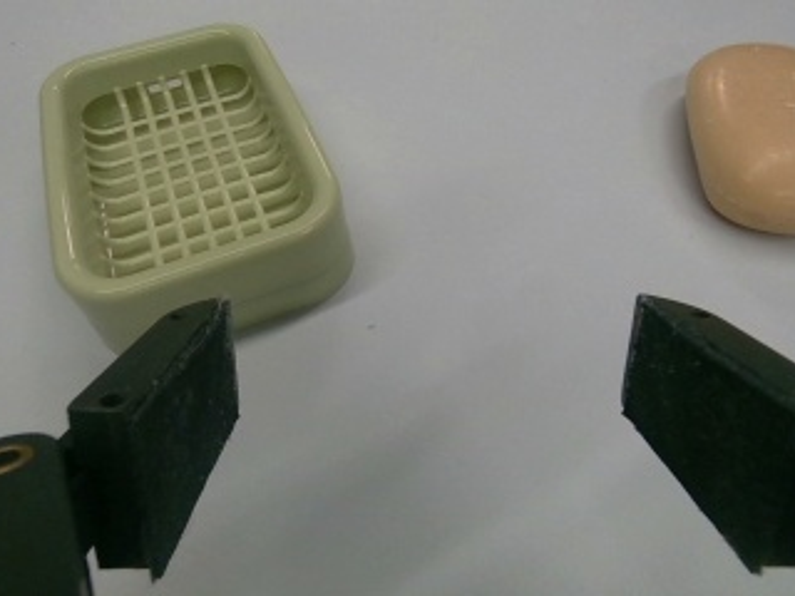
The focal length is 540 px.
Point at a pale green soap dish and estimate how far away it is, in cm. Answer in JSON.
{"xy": [195, 199], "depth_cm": 18.3}
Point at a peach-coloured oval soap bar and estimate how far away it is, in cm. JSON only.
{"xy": [786, 155], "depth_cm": 17.6}
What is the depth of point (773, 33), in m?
0.250
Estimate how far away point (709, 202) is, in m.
0.194
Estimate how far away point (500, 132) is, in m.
0.219
